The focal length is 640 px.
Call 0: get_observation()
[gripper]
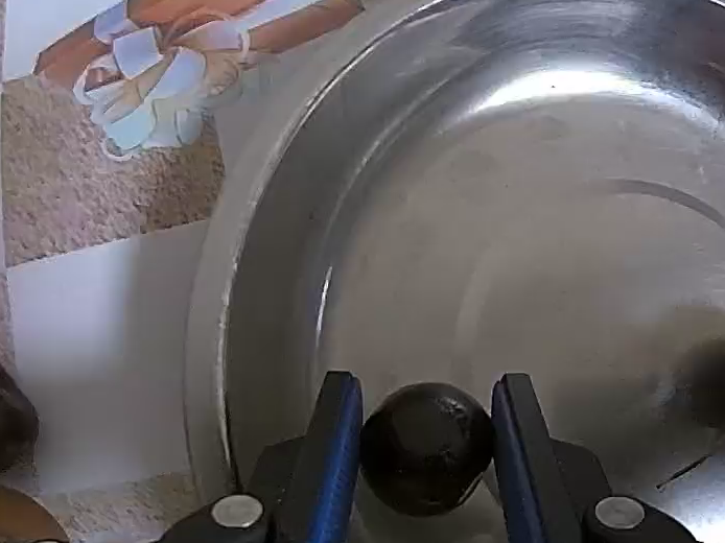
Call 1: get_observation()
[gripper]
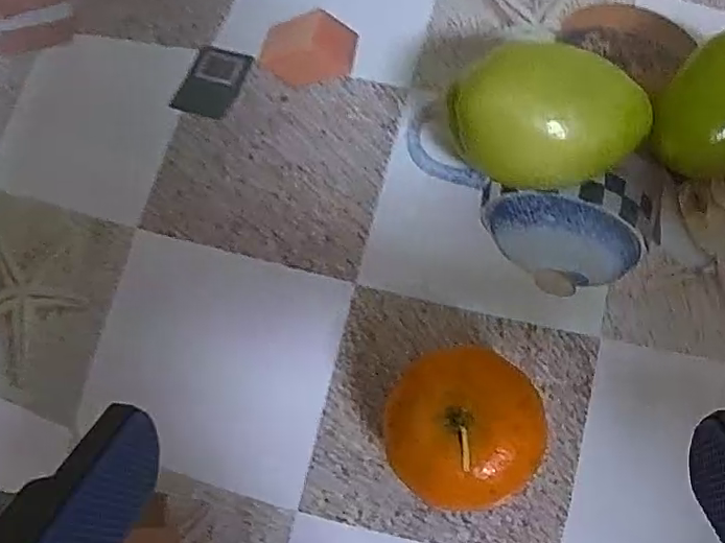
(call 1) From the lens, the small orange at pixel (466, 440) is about 5 in away.
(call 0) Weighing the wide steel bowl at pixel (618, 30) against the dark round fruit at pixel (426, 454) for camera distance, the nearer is the dark round fruit.
